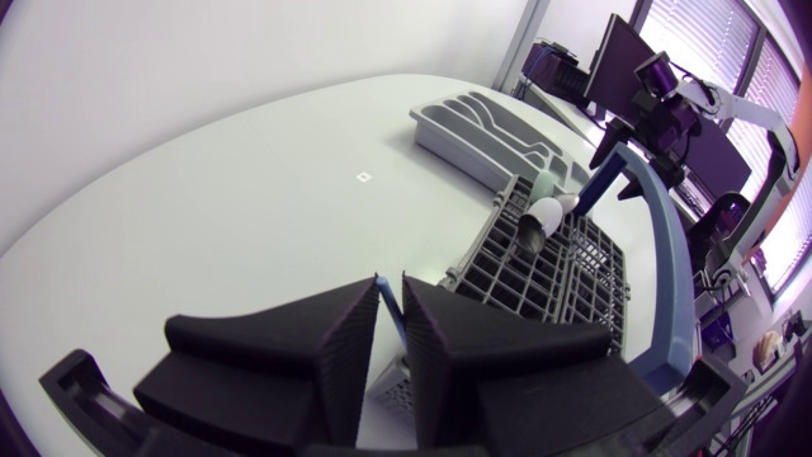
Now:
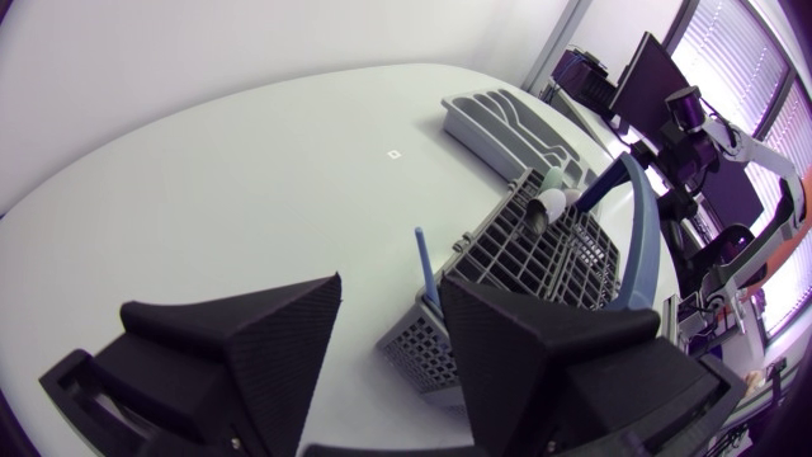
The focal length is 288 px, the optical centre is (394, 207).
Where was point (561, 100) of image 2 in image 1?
[534, 95]
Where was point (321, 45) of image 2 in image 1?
[278, 68]
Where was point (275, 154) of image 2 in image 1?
[237, 193]
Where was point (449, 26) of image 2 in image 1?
[411, 32]
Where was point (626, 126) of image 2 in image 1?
[602, 111]
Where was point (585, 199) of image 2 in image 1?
[581, 203]
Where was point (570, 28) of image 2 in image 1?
[535, 20]
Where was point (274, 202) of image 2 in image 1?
[239, 247]
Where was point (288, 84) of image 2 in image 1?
[248, 114]
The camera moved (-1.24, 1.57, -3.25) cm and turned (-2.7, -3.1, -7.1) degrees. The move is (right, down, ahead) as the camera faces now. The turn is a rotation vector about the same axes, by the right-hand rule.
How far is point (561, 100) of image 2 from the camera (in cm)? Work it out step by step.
In image 1: (534, 95)
Lens distortion: too large to triangulate
Depth ≈ 119.0 cm
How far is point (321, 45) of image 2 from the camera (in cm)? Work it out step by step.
In image 1: (278, 68)
Lens distortion: too large to triangulate
Depth ≈ 49.5 cm
